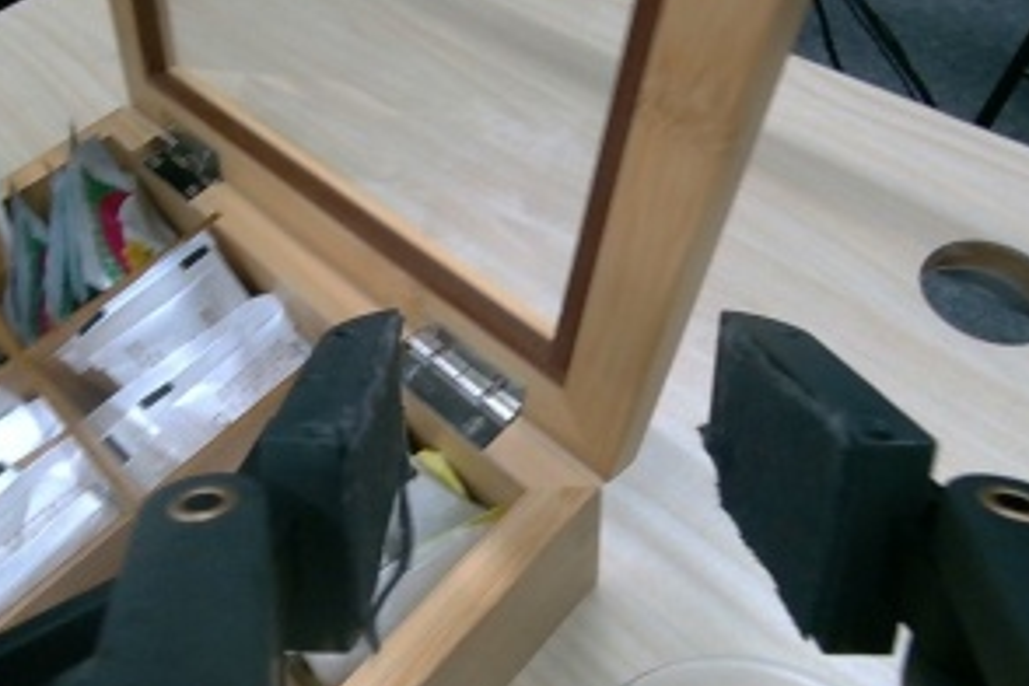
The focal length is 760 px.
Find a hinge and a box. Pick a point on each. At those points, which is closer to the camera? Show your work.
Hinge: pixel (449, 376), depth ≈ 19.9 cm
Box: pixel (320, 243), depth ≈ 22.6 cm
Compare the depths: 19.9 < 22.6
Closer: hinge
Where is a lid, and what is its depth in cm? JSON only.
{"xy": [414, 124], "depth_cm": 18.8}
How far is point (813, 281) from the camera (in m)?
0.297
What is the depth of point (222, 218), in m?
0.241
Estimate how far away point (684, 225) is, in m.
0.134
